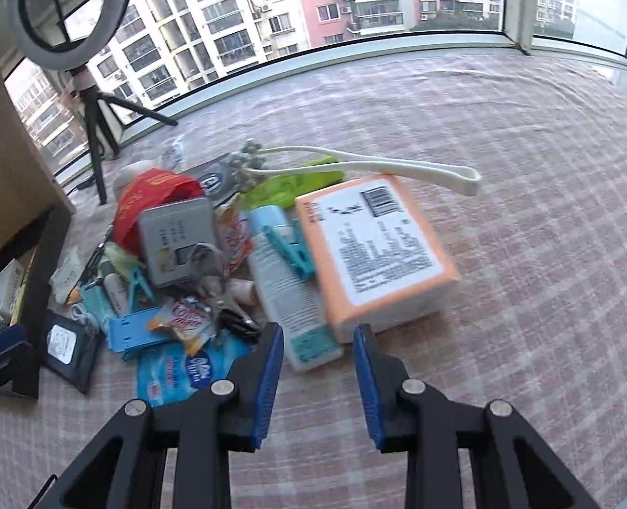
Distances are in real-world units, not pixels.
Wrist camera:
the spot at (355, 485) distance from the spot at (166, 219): 9.7 in.
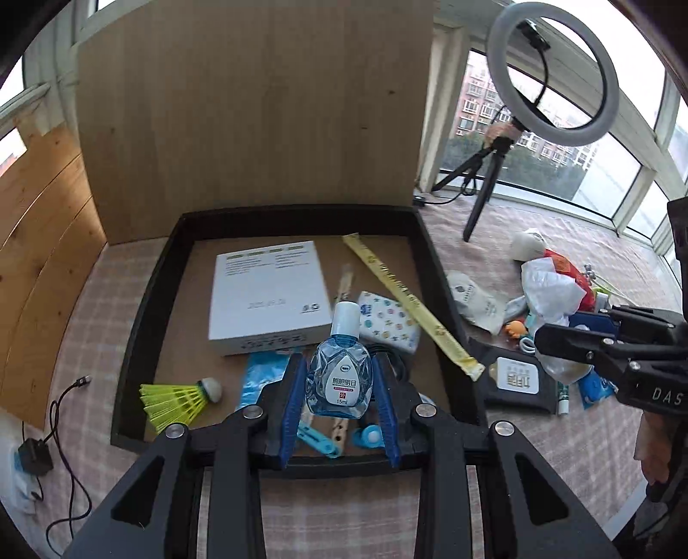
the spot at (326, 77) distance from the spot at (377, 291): 11.0 in.
